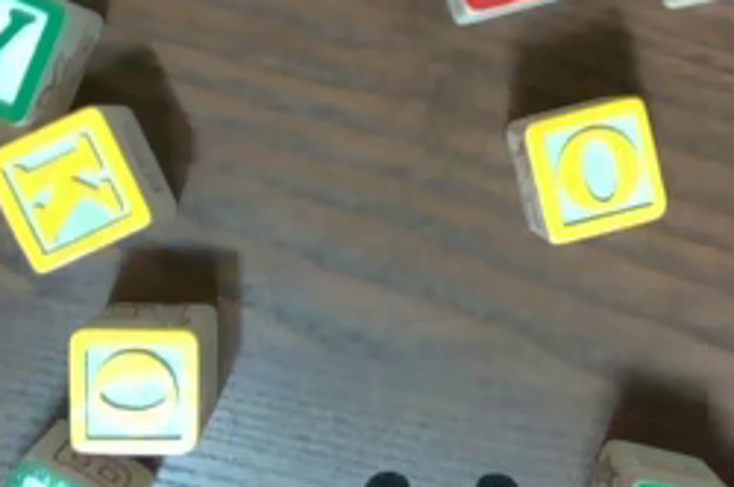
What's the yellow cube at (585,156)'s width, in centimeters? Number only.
3.3
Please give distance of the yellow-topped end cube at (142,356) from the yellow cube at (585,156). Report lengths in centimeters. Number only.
11.4
